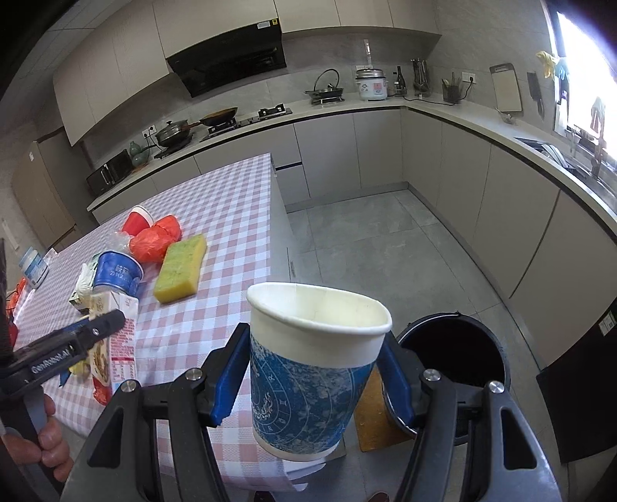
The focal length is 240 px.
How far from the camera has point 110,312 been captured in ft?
0.479

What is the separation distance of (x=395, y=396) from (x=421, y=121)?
1696 mm

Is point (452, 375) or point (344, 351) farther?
point (452, 375)

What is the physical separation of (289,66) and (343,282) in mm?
1830

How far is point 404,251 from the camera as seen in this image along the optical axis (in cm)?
140.6

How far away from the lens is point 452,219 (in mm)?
1336

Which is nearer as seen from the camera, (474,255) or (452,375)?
(452,375)

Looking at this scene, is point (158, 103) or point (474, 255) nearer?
point (474, 255)

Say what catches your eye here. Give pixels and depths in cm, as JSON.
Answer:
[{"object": "blue-patterned paper cup", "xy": [314, 371], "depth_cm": 7.4}, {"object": "open tiled floor", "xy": [385, 239], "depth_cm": 151.4}]

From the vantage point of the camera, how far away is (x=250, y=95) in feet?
5.352

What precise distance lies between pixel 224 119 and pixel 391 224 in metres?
1.533

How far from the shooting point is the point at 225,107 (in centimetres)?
166.7

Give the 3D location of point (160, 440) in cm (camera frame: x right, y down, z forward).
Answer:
(-13.3, 15.5, 13.7)

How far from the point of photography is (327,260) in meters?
1.484

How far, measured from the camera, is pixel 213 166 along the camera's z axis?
154.3 centimetres

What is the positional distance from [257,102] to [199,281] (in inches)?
81.37

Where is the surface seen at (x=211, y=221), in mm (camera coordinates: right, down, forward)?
(-169, -78, 378)

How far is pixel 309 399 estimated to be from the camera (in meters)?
0.076
